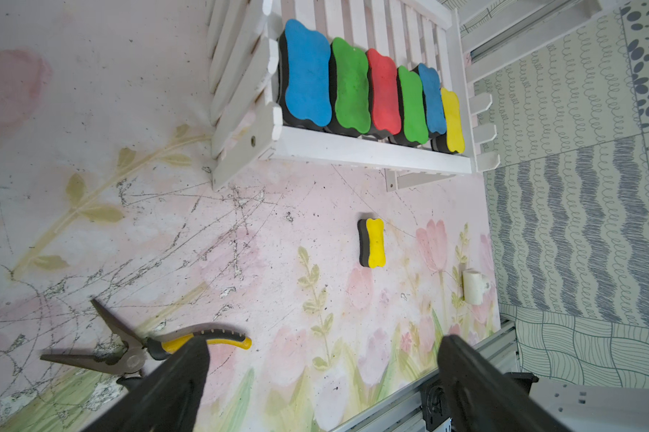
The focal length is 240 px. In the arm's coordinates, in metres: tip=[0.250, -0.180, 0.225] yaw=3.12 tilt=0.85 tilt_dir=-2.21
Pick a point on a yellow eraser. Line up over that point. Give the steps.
Yellow eraser: at (370, 227)
Going straight down, the gripper lands at: (218, 295)
Gap right in the picture ~ 0.208 m
Gap up in the picture ~ 0.082 m
Picture right, in the arm's axes = (cos(yaw), sin(yaw)) = (cos(3.12), sin(3.12)) = (-1.000, 0.022)
Picture up, in the arm's axes = (-sin(yaw), cos(yaw)) = (-0.022, -1.000)
Move = gap right * picture right + gap up * picture up = 0.208 * (-1.000, 0.022) + 0.082 * (-0.022, -1.000) = (-0.210, -0.077) m
Target = tip + move = (0.250, -0.180) + (-0.210, -0.077) = (0.040, -0.257) m
Length of the move = sqrt((-0.210)**2 + (-0.077)**2) = 0.224 m
Lined up already (within 0.02 m)? 0.224 >= 0.02, so no
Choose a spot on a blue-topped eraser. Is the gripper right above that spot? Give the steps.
Blue-topped eraser: at (428, 74)
Going straight down, the gripper lands at: (218, 295)
Gap right in the picture ~ 0.167 m
Gap up in the picture ~ 0.219 m
Picture right, in the arm's axes = (cos(yaw), sin(yaw)) = (cos(3.12), sin(3.12)) = (-1.000, 0.022)
Picture up, in the arm's axes = (-sin(yaw), cos(yaw)) = (-0.022, -1.000)
Move = gap right * picture right + gap up * picture up = 0.167 * (-1.000, 0.022) + 0.219 * (-0.022, -1.000) = (-0.172, -0.215) m
Target = tip + move = (0.250, -0.180) + (-0.172, -0.215) = (0.078, -0.395) m
Length of the move = sqrt((-0.172)**2 + (-0.215)**2) = 0.275 m
Lined up (within 0.02 m)? 0.275 >= 0.02, so no
